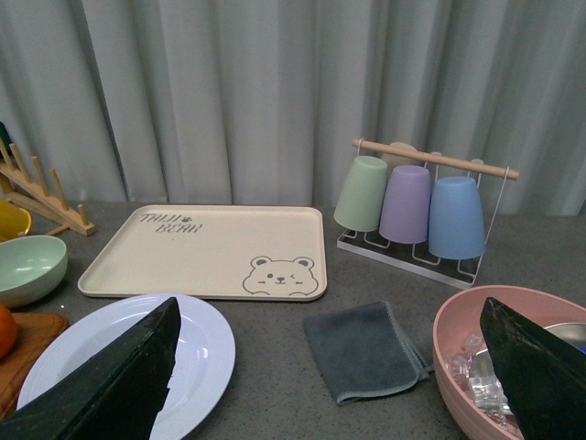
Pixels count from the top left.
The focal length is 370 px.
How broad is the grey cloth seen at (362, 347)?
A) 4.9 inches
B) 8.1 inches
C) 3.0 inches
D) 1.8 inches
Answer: A) 4.9 inches
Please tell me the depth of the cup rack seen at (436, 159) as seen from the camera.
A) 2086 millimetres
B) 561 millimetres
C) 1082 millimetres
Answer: B) 561 millimetres
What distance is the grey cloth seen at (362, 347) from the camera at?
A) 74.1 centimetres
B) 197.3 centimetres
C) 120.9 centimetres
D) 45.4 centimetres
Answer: D) 45.4 centimetres
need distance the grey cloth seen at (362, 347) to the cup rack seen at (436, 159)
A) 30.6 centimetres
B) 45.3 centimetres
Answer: A) 30.6 centimetres
